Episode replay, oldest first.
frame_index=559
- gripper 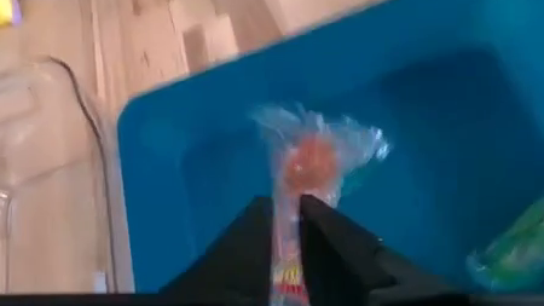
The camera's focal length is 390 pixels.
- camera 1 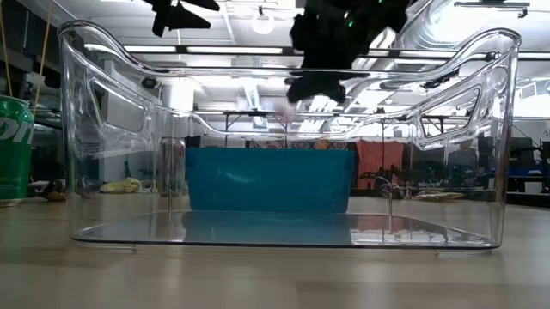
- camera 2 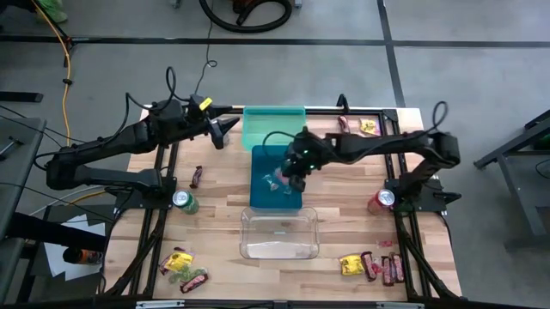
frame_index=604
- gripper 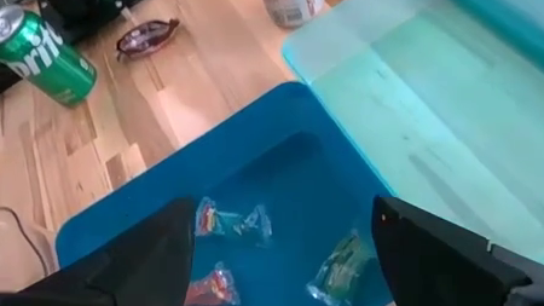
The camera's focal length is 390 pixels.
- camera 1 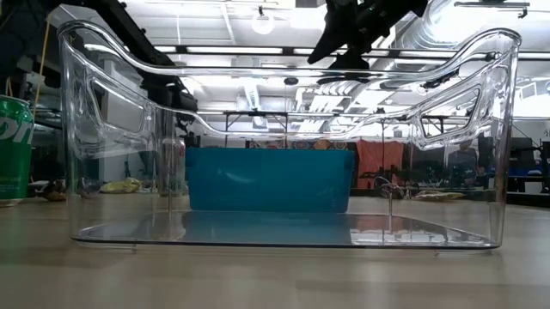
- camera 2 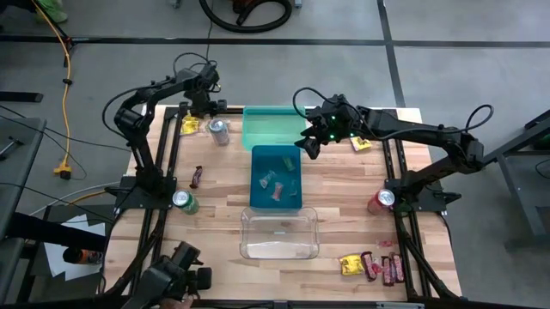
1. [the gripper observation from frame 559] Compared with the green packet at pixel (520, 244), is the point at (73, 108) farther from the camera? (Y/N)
Y.
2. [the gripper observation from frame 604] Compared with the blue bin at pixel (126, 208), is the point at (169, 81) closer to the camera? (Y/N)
N.
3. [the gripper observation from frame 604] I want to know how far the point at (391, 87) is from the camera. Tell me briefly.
38.0 centimetres.
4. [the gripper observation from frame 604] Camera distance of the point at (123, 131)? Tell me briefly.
Maybe 45.2 centimetres.
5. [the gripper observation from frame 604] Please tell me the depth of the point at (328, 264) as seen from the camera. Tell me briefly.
Estimated at 31.5 centimetres.
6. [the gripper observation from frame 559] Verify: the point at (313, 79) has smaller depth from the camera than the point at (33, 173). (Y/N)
Y.
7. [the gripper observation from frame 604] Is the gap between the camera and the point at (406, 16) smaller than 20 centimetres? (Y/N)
N.
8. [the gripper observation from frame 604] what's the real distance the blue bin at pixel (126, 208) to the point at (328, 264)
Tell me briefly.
18.6 centimetres
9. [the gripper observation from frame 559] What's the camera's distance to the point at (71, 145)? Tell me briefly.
I'd say 33.0 centimetres.
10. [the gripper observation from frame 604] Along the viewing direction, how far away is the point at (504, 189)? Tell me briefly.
Roughly 31.5 centimetres from the viewpoint.
